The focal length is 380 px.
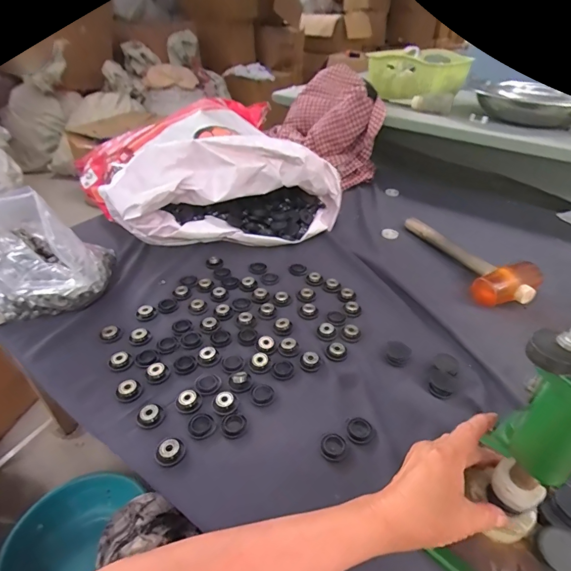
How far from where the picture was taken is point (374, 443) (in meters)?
0.455

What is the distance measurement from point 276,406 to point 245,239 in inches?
14.85

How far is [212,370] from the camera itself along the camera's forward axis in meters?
0.533

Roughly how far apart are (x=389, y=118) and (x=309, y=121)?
21.7cm

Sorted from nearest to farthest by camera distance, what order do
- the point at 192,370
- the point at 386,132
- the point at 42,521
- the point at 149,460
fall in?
the point at 149,460
the point at 192,370
the point at 42,521
the point at 386,132

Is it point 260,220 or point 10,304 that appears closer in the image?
point 10,304

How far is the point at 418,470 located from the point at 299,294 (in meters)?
0.380

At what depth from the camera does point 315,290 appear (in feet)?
2.242

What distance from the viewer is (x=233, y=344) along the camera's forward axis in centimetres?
57.1

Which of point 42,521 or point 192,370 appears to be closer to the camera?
point 192,370

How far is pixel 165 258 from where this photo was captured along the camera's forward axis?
758 mm

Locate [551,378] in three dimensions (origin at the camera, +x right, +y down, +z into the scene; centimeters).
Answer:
(18.4, 6.5, 26.2)

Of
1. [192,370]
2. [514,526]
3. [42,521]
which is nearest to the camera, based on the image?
[514,526]

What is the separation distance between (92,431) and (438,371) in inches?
18.05

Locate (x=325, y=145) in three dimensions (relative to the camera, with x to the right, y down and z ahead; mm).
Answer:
(104, -360, 975)

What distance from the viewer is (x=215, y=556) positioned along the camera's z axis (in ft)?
0.945

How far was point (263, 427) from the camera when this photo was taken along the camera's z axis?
465 millimetres

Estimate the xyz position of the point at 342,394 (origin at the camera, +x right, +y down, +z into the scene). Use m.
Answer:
(0.076, 0.145, 0.505)

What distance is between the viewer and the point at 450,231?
1001mm

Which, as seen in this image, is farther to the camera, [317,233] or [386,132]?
[386,132]

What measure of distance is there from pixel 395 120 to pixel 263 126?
0.394 meters

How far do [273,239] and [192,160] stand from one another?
0.712 feet

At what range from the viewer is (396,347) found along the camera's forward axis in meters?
0.559
